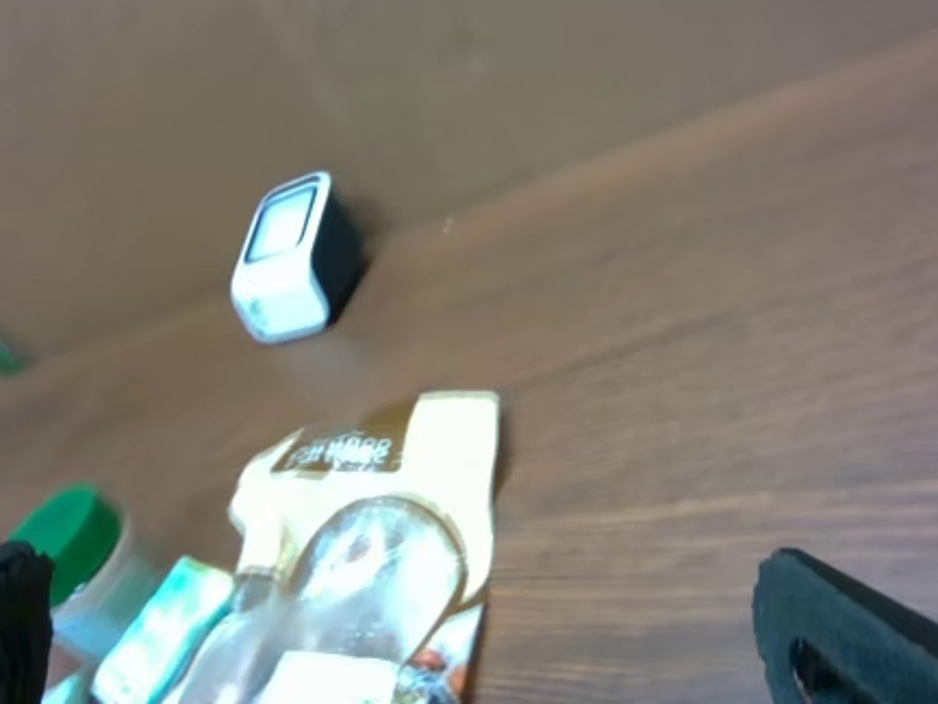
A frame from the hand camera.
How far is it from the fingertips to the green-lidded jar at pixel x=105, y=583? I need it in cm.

Something like 32.6 centimeters.

